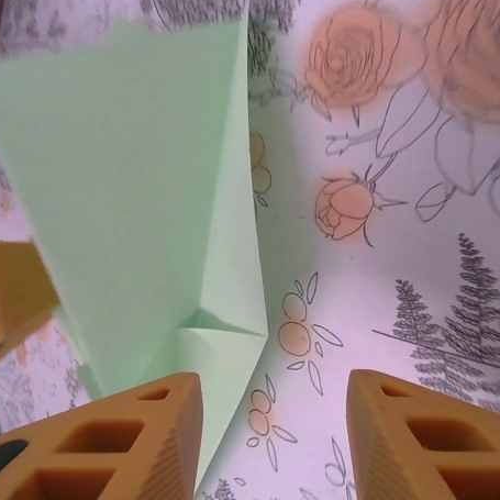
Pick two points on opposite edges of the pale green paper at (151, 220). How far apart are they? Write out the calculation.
True size ≈ 14.2 cm
Endpoints: (102, 46), (215, 448)
Size in pixels = sqrt((215 - 102)^2 + (448 - 46)^2) = 418 px
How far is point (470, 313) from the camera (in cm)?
9.9
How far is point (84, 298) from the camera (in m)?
0.136
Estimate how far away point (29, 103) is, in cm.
11.4
